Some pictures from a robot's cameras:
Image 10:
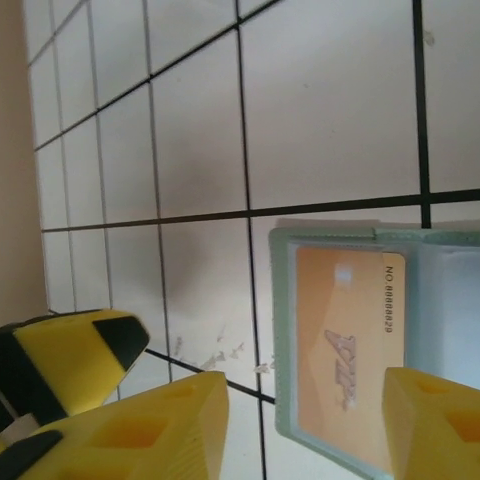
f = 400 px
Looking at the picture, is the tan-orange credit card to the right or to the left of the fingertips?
Right
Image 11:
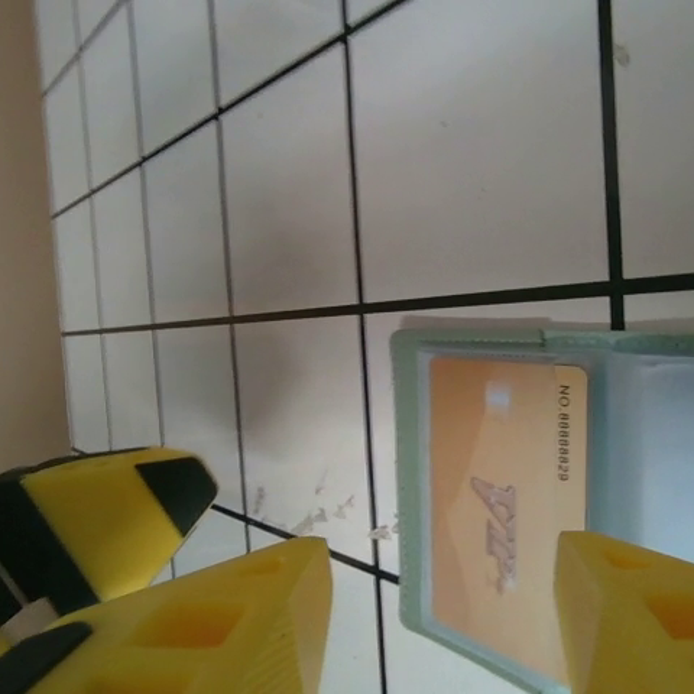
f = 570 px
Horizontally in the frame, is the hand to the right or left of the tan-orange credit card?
Left
